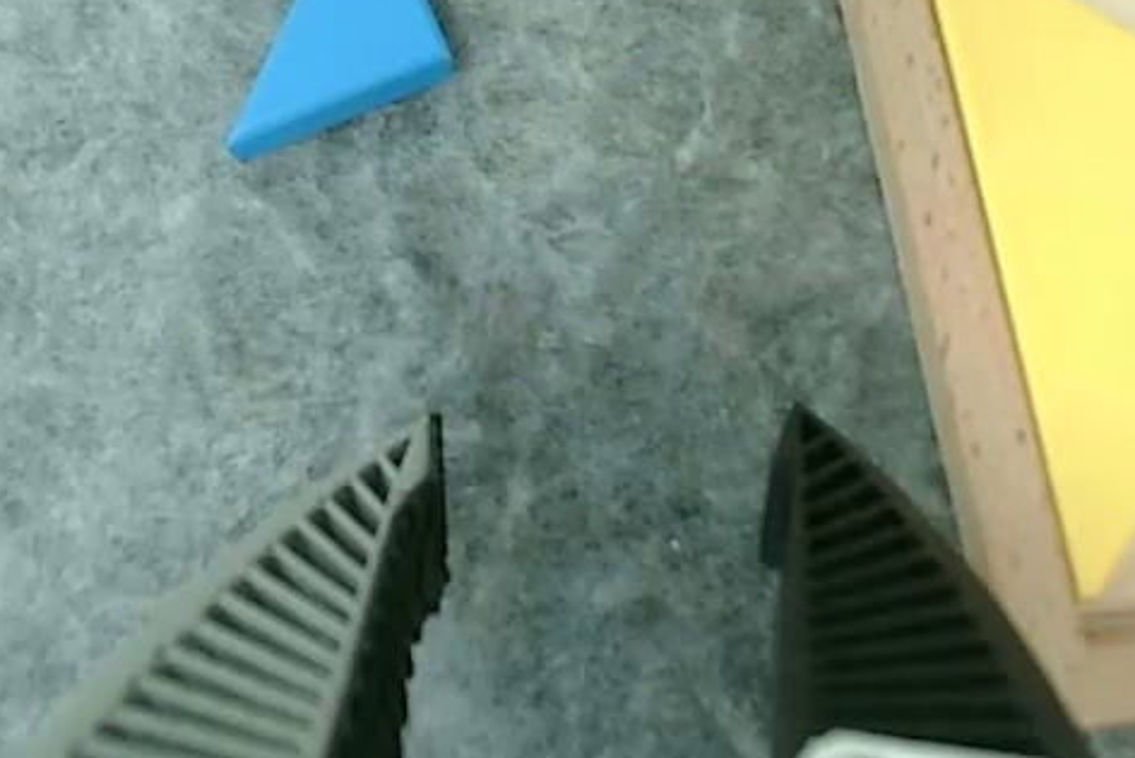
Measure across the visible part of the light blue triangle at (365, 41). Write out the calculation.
Actual size ≈ 2.4 cm
Edge pixels: (289, 5), (443, 78)
Size in pixels = √((443 − 289)² + (78 − 5)²) = 170 px
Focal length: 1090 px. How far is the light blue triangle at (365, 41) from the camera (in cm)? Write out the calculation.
Depth = focal length × actual size ÷ size in pixels = 1090 × 2.4 ÷ 170 = 15.4 cm
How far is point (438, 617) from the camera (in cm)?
14.2
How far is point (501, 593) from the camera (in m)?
0.143
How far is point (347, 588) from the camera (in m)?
0.101
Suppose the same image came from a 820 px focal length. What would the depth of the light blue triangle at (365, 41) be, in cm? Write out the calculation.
Depth = focal length × actual size ÷ size in pixels = 820 × 2.4 ÷ 170 = 11.6 cm
